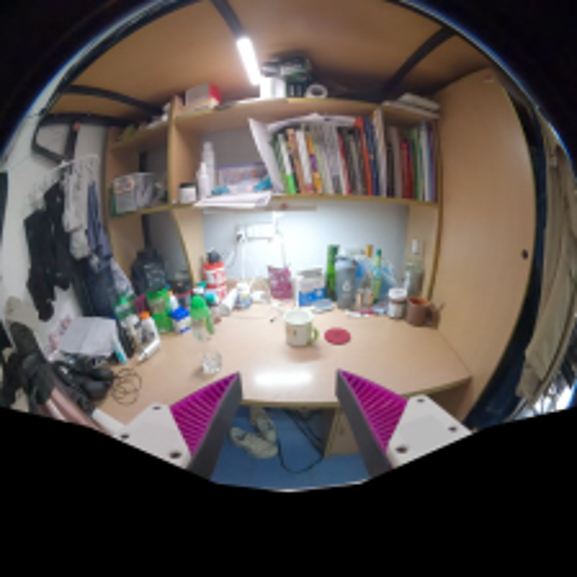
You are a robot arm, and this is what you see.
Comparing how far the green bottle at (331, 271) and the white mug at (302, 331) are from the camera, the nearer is the white mug.
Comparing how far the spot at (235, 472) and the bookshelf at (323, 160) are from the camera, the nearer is the bookshelf at (323, 160).
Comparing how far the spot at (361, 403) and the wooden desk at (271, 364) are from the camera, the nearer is the spot at (361, 403).
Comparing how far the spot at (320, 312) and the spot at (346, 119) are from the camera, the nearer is the spot at (346, 119).
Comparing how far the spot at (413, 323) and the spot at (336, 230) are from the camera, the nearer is the spot at (413, 323).
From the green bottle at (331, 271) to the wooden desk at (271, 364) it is 49.9 centimeters.
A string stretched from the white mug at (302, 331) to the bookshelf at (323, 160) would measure 56.4 centimeters.
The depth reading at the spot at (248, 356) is 67.1 centimeters.
